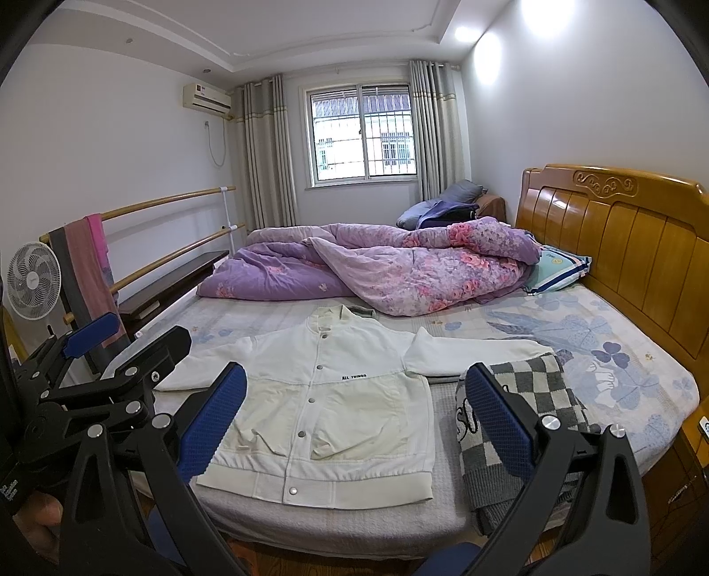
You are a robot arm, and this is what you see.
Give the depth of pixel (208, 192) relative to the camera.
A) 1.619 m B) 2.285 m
B)
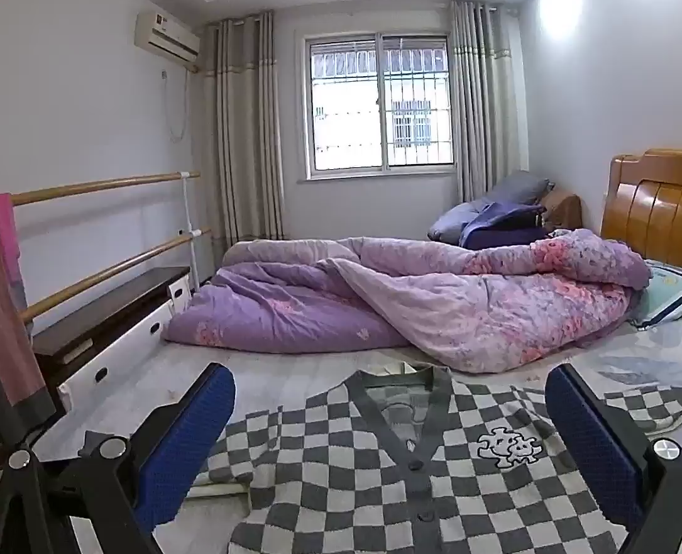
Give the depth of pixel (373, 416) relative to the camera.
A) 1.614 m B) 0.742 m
B)
